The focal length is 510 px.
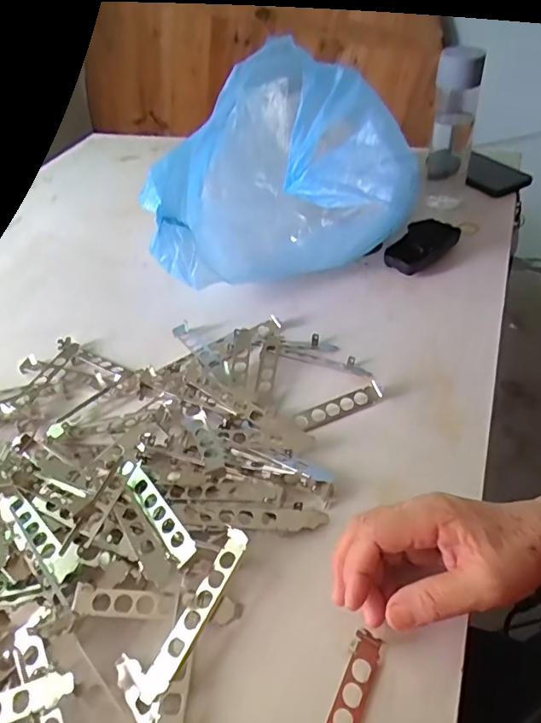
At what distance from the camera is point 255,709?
328mm

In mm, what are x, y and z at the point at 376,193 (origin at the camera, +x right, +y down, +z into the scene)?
(113, -179, 544)

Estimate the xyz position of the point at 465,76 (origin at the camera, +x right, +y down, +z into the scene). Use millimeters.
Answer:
(211, -308, 553)

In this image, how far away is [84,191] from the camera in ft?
2.998

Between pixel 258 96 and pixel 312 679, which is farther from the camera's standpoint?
pixel 258 96

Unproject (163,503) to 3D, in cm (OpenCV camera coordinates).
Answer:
(-8.6, 11.3, 40.8)

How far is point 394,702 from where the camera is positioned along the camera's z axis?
324mm

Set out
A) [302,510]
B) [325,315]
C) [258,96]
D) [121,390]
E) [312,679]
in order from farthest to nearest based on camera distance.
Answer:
[258,96] → [325,315] → [121,390] → [302,510] → [312,679]

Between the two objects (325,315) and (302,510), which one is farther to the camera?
(325,315)

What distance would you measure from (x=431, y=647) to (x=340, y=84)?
0.567m

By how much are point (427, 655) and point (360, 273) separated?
429mm

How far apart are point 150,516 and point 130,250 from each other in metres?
0.449

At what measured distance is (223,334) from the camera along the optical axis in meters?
0.575

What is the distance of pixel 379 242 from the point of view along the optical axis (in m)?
0.669

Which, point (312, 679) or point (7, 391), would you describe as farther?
point (7, 391)

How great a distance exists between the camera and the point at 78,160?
41.28 inches

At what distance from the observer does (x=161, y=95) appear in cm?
152.9

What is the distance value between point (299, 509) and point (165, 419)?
6.42 inches

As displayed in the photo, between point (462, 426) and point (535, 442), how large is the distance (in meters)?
0.851

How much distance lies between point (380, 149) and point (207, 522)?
410mm

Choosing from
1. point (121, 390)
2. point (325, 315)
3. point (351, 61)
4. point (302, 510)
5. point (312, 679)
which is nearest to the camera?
point (312, 679)

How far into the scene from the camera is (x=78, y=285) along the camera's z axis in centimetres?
70.1

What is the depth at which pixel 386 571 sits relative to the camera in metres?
0.362
